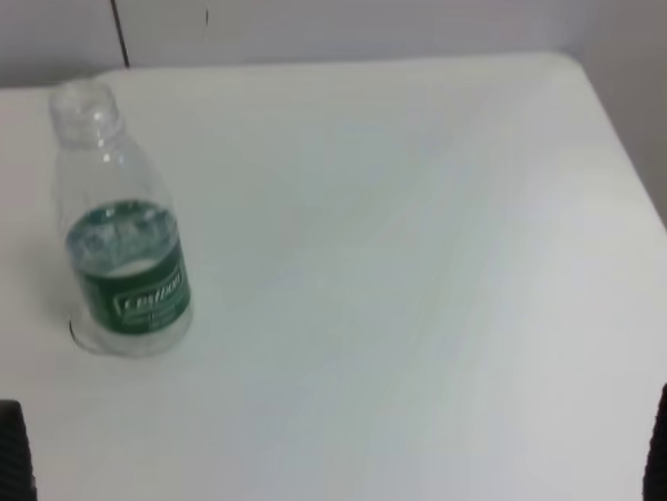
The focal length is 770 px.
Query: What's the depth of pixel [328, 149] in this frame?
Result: The estimated depth of pixel [328, 149] from the camera is 61 centimeters.
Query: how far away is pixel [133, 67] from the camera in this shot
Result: Pixel [133, 67] lies at roughly 70 centimeters from the camera.
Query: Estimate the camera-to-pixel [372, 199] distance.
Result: From where the picture was taken, pixel [372, 199] is about 57 centimeters away.
